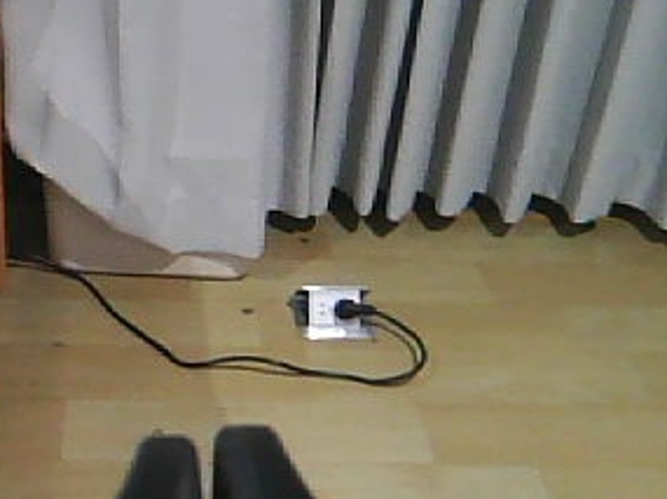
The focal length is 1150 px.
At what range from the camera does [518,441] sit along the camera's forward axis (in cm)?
164.0

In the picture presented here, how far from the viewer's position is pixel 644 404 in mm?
1753

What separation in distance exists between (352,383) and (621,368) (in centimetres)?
41.7

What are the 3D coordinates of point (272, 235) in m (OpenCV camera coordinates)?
(-0.106, -0.024, 2.033)

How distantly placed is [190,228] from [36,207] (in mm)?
257

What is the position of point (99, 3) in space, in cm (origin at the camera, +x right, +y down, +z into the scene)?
(-33.4, -35.2, 162.9)

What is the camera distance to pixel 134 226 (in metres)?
1.75

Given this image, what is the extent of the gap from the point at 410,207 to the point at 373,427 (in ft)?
2.09

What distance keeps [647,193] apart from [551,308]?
355 mm

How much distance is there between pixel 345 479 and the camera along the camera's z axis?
5.007ft

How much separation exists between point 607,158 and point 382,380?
62.8 centimetres

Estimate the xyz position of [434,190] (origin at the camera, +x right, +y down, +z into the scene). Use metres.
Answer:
(0.176, -0.103, 2.081)

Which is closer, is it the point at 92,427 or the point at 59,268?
the point at 92,427

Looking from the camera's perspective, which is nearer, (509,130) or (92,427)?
(92,427)

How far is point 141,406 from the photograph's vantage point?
5.228 ft

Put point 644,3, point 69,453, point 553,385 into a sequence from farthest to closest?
1. point 644,3
2. point 553,385
3. point 69,453

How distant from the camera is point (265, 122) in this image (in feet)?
5.79

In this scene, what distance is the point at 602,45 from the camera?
1.99 meters

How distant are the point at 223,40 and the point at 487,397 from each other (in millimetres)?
644

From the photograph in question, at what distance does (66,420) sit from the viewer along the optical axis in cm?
154.8

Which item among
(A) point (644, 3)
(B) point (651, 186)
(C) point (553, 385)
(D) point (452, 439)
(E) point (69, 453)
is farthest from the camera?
(B) point (651, 186)

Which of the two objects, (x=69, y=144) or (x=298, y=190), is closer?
(x=69, y=144)

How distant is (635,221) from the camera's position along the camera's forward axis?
223.4 cm
